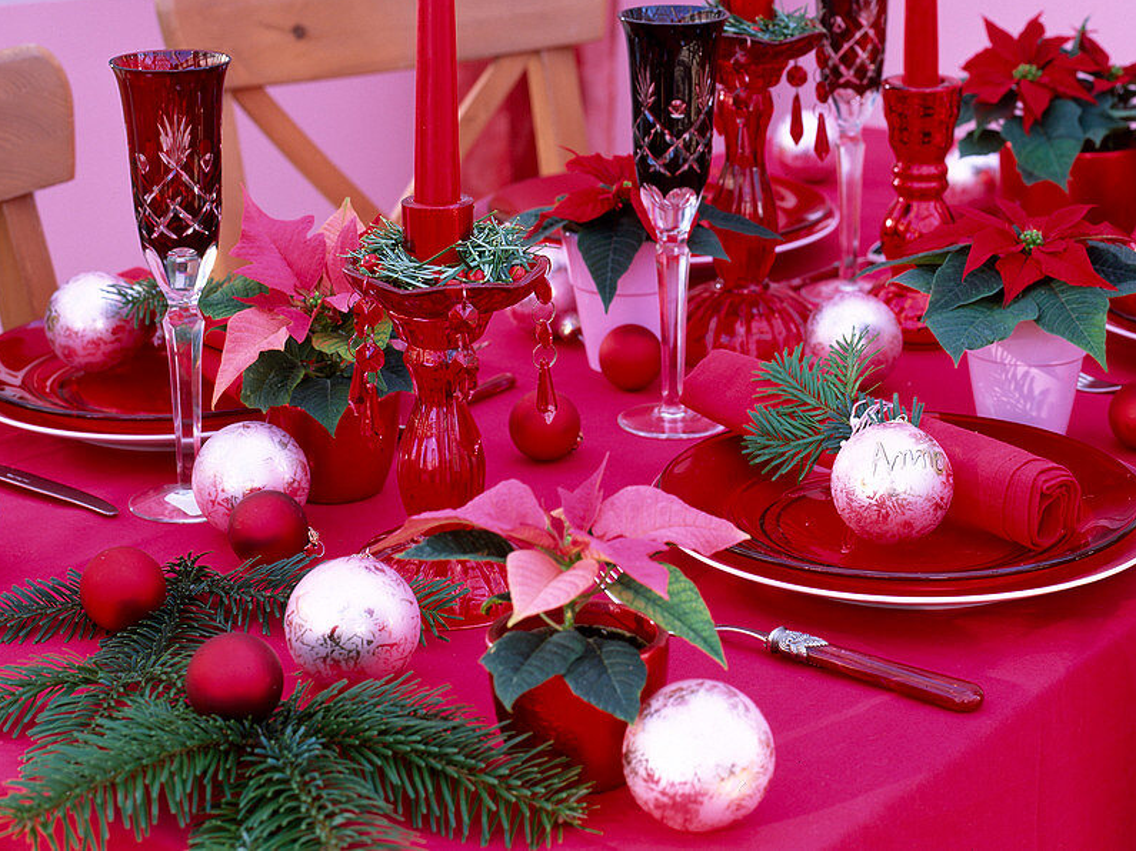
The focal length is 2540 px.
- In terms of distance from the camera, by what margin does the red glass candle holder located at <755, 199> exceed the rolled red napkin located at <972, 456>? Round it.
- 0.3 m.
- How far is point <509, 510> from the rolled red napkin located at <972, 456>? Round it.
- 0.3 m.
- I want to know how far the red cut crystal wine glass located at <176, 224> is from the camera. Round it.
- 1.3 m.
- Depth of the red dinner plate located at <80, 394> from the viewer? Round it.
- 1.5 m.
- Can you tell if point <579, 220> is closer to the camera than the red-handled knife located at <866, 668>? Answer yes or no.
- No.
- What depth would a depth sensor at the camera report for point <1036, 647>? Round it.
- 1.2 m.
